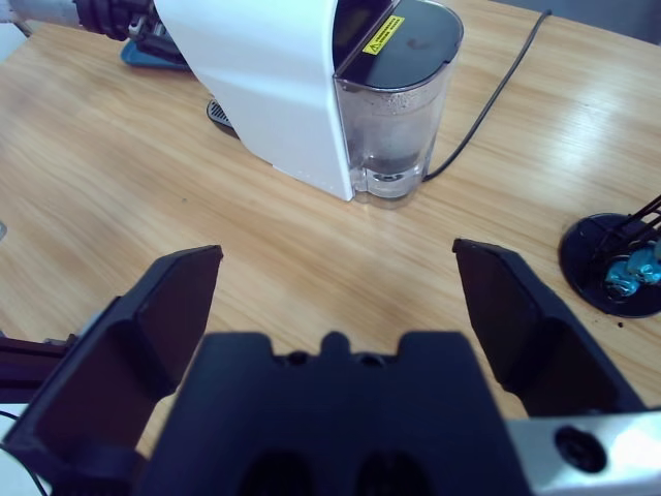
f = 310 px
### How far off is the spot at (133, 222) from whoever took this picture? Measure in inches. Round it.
16 inches from the camera.

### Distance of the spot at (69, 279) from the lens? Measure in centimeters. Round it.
Roughly 40 centimeters from the viewpoint.

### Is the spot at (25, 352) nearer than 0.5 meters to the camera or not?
Yes.

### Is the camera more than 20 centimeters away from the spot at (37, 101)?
Yes.

